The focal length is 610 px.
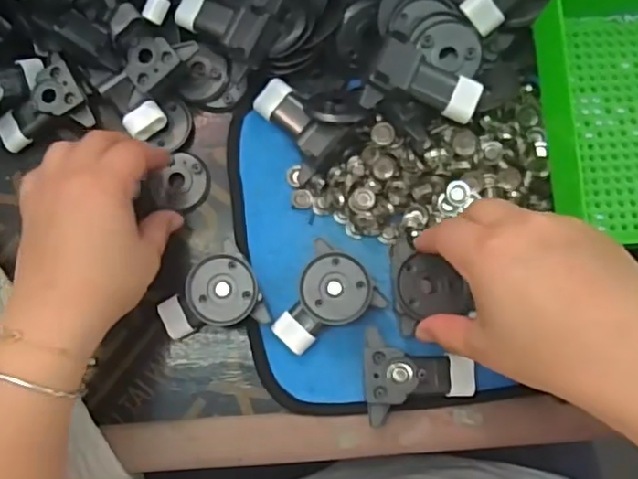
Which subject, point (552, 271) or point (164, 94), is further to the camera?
point (164, 94)

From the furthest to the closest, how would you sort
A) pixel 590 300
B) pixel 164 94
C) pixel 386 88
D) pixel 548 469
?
pixel 548 469, pixel 164 94, pixel 386 88, pixel 590 300

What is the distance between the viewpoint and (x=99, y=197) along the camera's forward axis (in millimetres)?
308

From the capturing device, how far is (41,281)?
0.963 feet

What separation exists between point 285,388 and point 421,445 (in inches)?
3.48

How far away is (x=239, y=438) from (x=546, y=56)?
0.953ft

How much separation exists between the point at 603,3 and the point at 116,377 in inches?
14.72

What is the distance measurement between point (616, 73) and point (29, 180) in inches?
13.86

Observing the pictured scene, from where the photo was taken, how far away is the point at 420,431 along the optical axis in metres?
0.366

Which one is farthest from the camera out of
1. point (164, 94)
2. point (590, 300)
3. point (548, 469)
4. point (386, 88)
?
point (548, 469)

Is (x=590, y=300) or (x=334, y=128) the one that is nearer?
(x=590, y=300)

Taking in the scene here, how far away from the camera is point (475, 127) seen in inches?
15.50

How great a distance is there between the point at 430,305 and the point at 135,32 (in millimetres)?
257

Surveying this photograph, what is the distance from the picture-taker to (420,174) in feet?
1.288

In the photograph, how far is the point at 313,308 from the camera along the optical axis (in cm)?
36.1

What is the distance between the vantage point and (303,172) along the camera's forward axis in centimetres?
39.4

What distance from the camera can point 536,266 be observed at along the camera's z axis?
0.276 m

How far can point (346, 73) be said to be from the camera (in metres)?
0.410

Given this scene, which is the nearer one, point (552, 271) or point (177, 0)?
point (552, 271)

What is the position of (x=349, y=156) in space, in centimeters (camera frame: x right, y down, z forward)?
(1.7, -5.2, 39.6)

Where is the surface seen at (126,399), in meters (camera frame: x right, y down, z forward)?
(-0.126, 0.104, 0.377)

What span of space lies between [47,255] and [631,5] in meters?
0.362

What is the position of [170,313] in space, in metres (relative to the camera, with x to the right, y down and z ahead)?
(-0.096, 0.047, 0.375)
